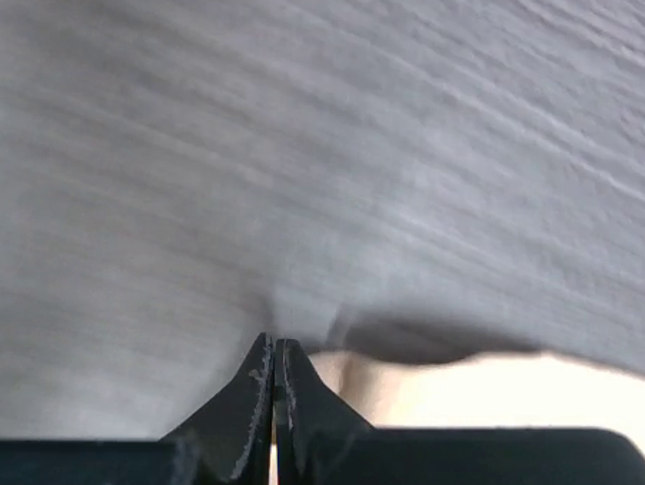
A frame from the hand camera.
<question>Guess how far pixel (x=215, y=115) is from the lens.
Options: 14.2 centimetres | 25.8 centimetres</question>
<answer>14.2 centimetres</answer>
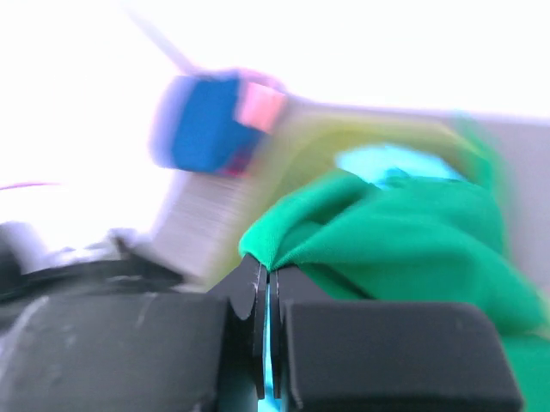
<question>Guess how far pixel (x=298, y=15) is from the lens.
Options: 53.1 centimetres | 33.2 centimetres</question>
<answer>53.1 centimetres</answer>
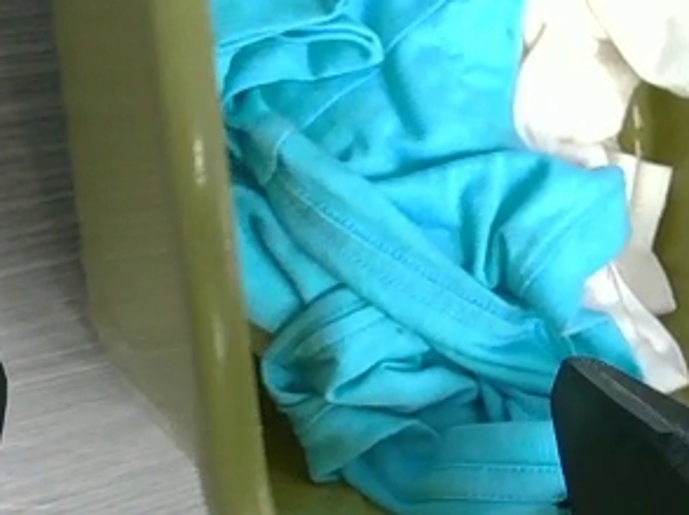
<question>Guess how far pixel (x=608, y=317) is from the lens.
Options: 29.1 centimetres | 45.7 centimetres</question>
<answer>29.1 centimetres</answer>
